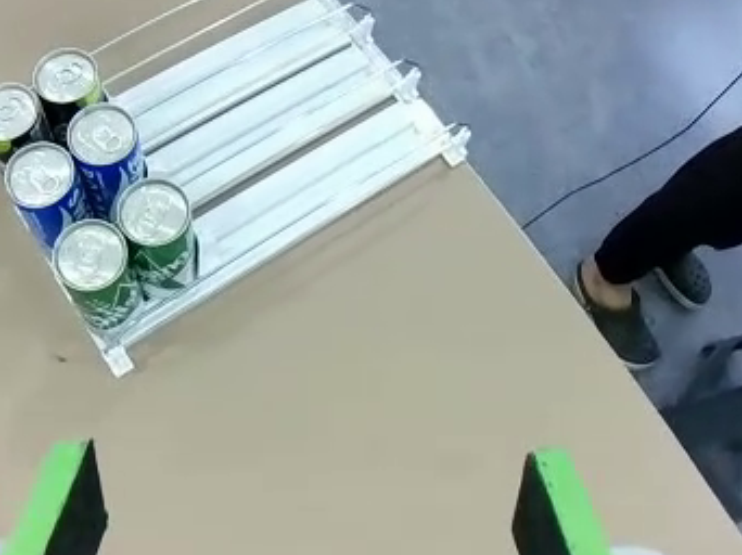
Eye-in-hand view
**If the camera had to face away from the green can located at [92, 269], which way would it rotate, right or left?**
right

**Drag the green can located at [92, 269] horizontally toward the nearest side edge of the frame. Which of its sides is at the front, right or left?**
left

